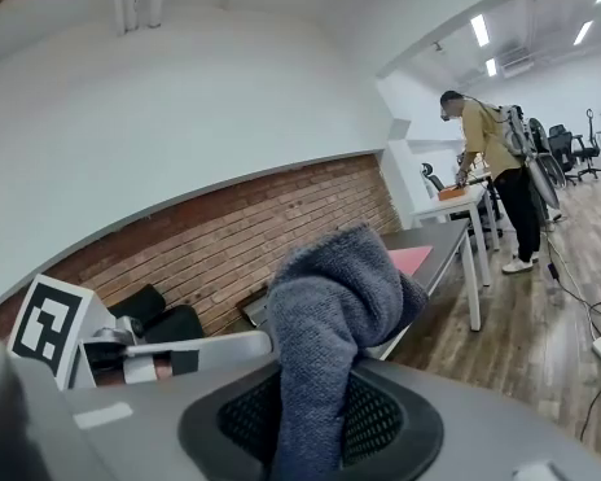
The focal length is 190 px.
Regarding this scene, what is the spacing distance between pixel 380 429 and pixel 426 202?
214.5 centimetres

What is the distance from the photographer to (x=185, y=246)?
0.92 m

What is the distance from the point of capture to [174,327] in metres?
0.73

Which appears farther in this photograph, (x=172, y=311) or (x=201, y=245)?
(x=201, y=245)

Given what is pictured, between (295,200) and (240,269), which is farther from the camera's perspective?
(295,200)

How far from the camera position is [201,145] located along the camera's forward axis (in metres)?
0.89

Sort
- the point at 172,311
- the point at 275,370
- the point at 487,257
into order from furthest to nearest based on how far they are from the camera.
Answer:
the point at 487,257
the point at 172,311
the point at 275,370

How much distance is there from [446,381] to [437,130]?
3806 mm

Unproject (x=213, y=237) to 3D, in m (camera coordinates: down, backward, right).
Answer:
(-0.018, -0.990, -0.456)

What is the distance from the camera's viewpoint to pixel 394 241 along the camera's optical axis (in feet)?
3.52

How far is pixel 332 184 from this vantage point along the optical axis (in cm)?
144.8

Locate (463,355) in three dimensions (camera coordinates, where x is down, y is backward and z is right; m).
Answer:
(0.665, -0.814, 0.950)

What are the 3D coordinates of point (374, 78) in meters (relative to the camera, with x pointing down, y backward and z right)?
(-1.540, -1.499, 0.661)

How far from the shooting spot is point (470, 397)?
42 millimetres

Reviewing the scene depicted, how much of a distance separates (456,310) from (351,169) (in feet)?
4.66

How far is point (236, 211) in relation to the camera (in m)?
1.07

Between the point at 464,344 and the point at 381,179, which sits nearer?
the point at 464,344

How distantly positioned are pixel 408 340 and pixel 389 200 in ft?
4.17

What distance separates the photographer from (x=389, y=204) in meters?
1.77

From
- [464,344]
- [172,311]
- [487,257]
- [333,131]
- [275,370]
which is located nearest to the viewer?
[275,370]

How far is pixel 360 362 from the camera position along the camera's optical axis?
0.261 feet

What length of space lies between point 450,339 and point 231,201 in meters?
1.61

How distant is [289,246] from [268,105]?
35.28 inches
